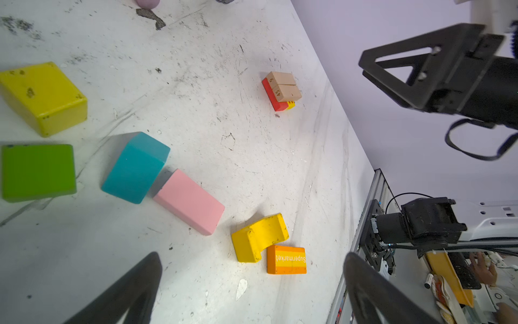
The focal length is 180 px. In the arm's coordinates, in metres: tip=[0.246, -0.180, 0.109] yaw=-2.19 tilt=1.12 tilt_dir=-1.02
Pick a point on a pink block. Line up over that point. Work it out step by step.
Pink block: pixel (182, 197)
Where the gripper would land: (183, 267)
Offset right in the picture: about -0.016 m
Offset up in the picture: about 0.050 m
Picture right, in the arm's axes = (cos(yaw), sin(yaw)) = (cos(-2.19), sin(-2.19)) = (-0.580, -0.814)
Picture up, in the arm's axes = (-sin(yaw), cos(yaw)) = (0.814, -0.580)
Move = offset right * picture right + offset up * picture up = -0.016 * (-0.580, -0.814) + 0.050 * (0.814, -0.580) = (0.050, -0.016) m
New position = tip + move = (0.246, -0.180) + (0.050, -0.016) = (0.296, -0.196) m
Length of the move = sqrt(0.050^2 + (-0.016)^2) = 0.052 m
Lined up before the move (within 0.02 m)? 0.052 >= 0.02, so no
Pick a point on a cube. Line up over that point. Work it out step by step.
Cube: pixel (139, 164)
Where the gripper would land: (183, 267)
Offset right in the picture: about -0.055 m
Offset up in the picture: about 0.065 m
Picture right, in the arm's axes = (cos(yaw), sin(yaw)) = (cos(-2.19), sin(-2.19)) = (-0.580, -0.814)
Picture up, in the arm's axes = (-sin(yaw), cos(yaw)) = (0.814, -0.580)
Move = offset right * picture right + offset up * picture up = -0.055 * (-0.580, -0.814) + 0.065 * (0.814, -0.580) = (0.085, 0.007) m
New position = tip + move = (0.246, -0.180) + (0.085, 0.007) = (0.331, -0.173) m
Length of the move = sqrt(0.085^2 + 0.007^2) = 0.085 m
Lined up before the move (within 0.02 m)? 0.085 >= 0.02, so no
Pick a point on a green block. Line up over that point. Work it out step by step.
Green block: pixel (38, 172)
Where the gripper would land: (183, 267)
Offset right in the picture: about -0.105 m
Offset up in the picture: about 0.047 m
Picture right, in the arm's axes = (cos(yaw), sin(yaw)) = (cos(-2.19), sin(-2.19)) = (-0.580, -0.814)
Picture up, in the arm's axes = (-sin(yaw), cos(yaw)) = (0.814, -0.580)
Move = offset right * picture right + offset up * picture up = -0.105 * (-0.580, -0.814) + 0.047 * (0.814, -0.580) = (0.099, 0.058) m
New position = tip + move = (0.246, -0.180) + (0.099, 0.058) = (0.345, -0.122) m
Length of the move = sqrt(0.099^2 + 0.058^2) = 0.115 m
Lined up before the move (within 0.02 m)? 0.115 >= 0.02, so no
